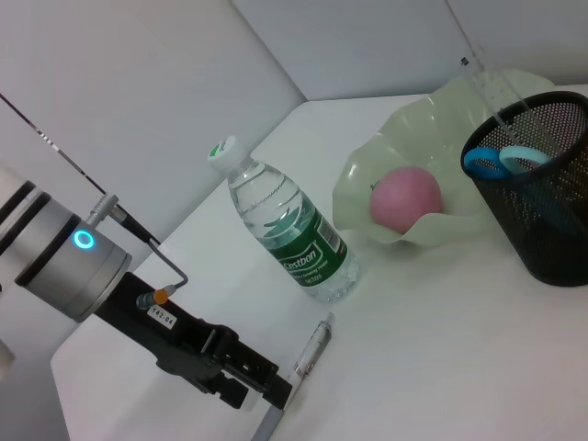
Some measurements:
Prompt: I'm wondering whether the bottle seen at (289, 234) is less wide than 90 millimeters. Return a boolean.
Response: true

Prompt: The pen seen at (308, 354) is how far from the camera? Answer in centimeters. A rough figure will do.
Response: around 48 centimeters

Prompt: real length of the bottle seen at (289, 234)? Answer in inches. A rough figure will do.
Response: around 7 inches

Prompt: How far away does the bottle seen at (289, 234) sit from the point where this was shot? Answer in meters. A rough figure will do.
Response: around 0.48 meters

